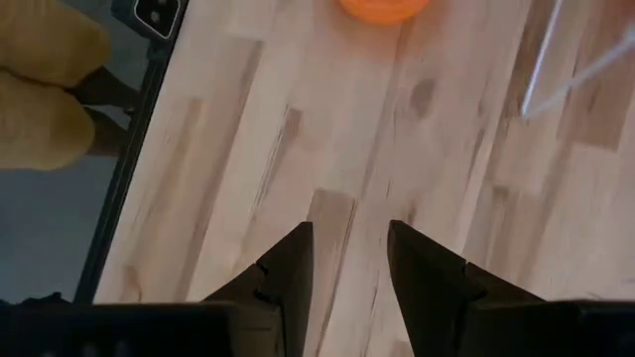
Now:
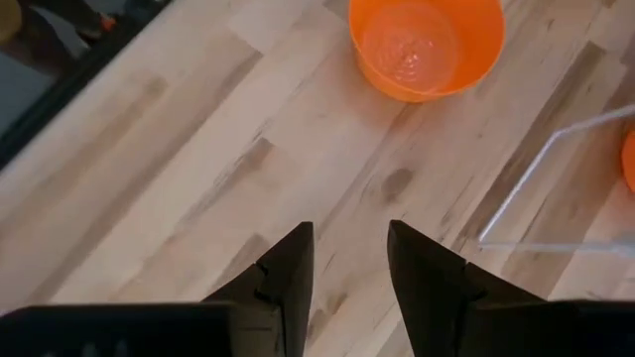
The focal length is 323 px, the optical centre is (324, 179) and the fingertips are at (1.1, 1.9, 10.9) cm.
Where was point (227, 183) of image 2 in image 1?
[278, 156]
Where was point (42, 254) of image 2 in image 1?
[169, 263]
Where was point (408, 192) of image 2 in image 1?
[436, 100]
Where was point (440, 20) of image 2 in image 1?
out of view
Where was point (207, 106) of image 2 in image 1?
[239, 104]
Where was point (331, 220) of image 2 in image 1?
[376, 153]
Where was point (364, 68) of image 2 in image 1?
[353, 8]
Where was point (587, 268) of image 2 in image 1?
out of view
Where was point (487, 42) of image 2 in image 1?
out of view
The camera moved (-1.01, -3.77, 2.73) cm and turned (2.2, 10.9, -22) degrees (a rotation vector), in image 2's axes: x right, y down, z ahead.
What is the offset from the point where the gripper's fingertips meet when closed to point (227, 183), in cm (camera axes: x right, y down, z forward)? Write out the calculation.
In image 1: (278, 156)
Lens distortion: small
Without the rotation = (278, 156) rotated by (-2.2, -10.9, 22) degrees = (225, 139)
Disparity in y = 139 - 183 = -44 px
Pixels from centre = 139 - 179 = -40 px
Depth = (focal length * move down - pixels from centre * move ahead) / disparity = (323 * (-3.77) - (-40) * 2.73) / (-44) = (-1217.71 - (-109.2)) / (-44) = -1108.51 / (-44) = 25.2 cm
Right of the camera = (x - centre x) * depth / focal length = (227 - 324) * 25.2 / 323 = -7.6 cm
Down from the camera = (y - centre y) * depth / focal length = (183 - 179) * 25.2 / 323 = 0.3 cm
Offset = (right, down, depth) - fingertips = (-7.6, 0.3, 25.2) - (1.1, 1.9, 10.9) = (-8.7, -1.6, 14.3) cm
Is that point where the fingertips would close? no
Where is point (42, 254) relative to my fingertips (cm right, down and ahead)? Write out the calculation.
In image 1: (169, 263)
Lens distortion: small
Without the rotation = (169, 263) rotated by (-2.2, -10.9, 22) degrees = (57, 202)
Disparity in y = 202 - 254 = -52 px
Pixels from centre = 202 - 179 = 23 px
Depth = (focal length * move down - pixels from centre * move ahead) / disparity = (323 * (-3.77) - 23 * 2.73) / (-52) = (-1217.71 - 62.79) / (-52) = -1280.5 / (-52) = 24.6 cm
Right of the camera ~ -21.8 cm
Down from the camera ~ 5.8 cm
Offset = (right, down, depth) - fingertips = (-21.8, 5.8, 24.6) - (1.1, 1.9, 10.9) = (-22.9, 3.9, 13.7) cm
Is that point where the fingertips would close? no
